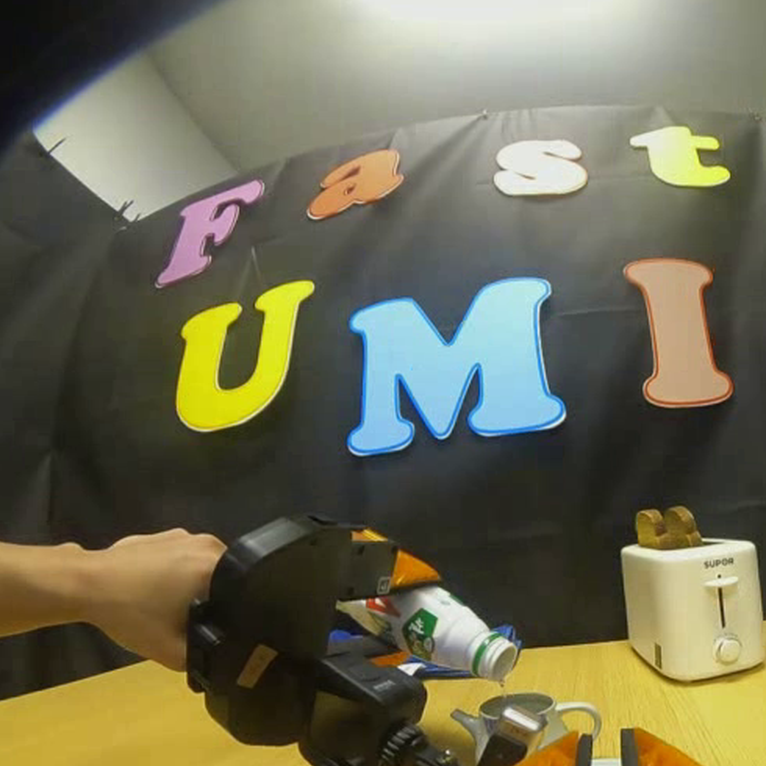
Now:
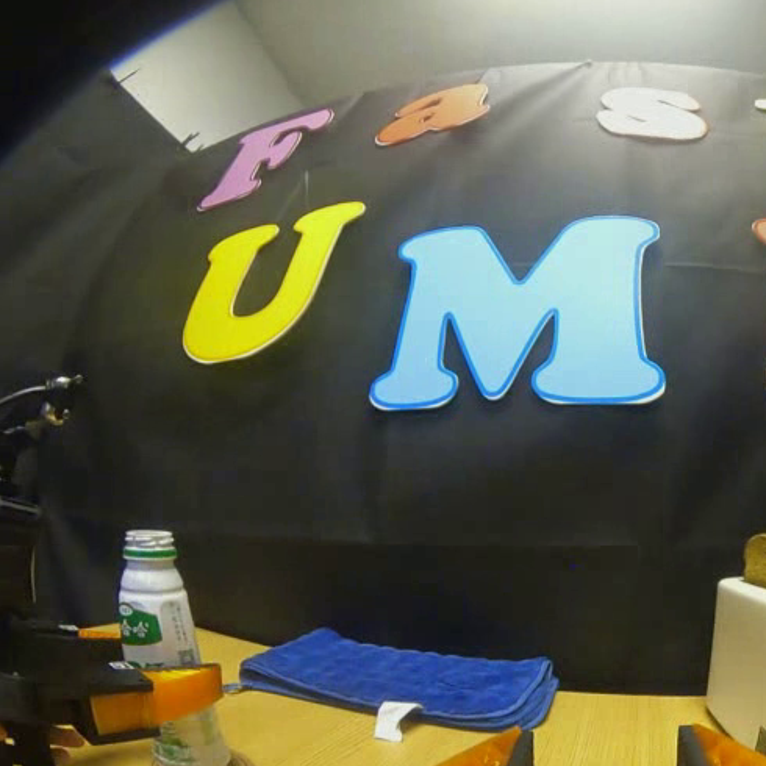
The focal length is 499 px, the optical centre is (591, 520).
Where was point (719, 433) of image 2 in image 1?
[618, 437]
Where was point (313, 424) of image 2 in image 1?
[303, 471]
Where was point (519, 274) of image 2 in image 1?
[447, 337]
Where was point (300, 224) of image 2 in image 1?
[261, 303]
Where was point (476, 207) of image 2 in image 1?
[404, 277]
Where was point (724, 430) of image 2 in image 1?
[622, 433]
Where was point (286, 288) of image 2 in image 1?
[262, 363]
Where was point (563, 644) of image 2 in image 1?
[521, 613]
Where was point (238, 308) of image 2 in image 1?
[223, 382]
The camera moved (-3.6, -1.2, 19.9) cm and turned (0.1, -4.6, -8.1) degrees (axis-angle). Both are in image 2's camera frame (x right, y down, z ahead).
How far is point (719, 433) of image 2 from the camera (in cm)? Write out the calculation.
In image 1: (618, 437)
Lens distortion: too large to triangulate
Depth ≈ 54.8 cm
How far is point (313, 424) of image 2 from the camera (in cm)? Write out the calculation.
In image 1: (303, 471)
Lens distortion: too large to triangulate
Depth ≈ 56.3 cm
